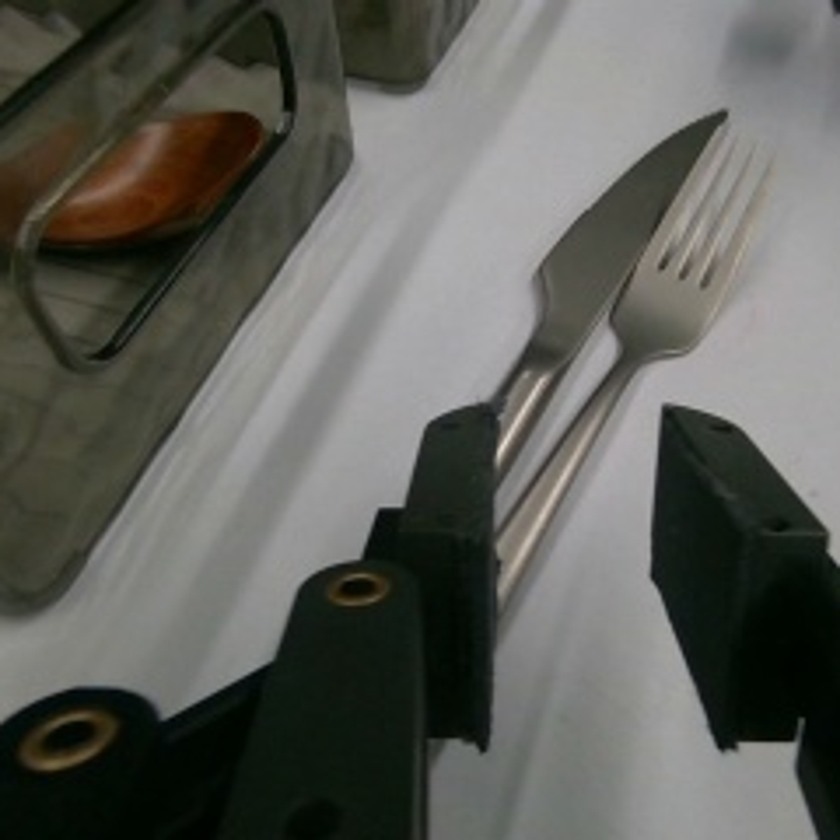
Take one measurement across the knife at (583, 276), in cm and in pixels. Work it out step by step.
Real span ≈ 2.0 cm
Endpoints: (550, 256), (615, 297)
Apparent span = √((615 − 550)² + (297 − 256)²) = 77 px
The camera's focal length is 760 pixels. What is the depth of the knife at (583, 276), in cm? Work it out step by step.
Distance = focal length × real span / apparent span = 760 × 2.0 / 77 = 19.7 cm
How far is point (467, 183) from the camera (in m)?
0.216
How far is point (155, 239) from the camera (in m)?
0.183
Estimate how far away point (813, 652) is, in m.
0.073
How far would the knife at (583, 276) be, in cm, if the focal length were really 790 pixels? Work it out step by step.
Distance = focal length × real span / apparent span = 790 × 2.0 / 77 = 20.5 cm
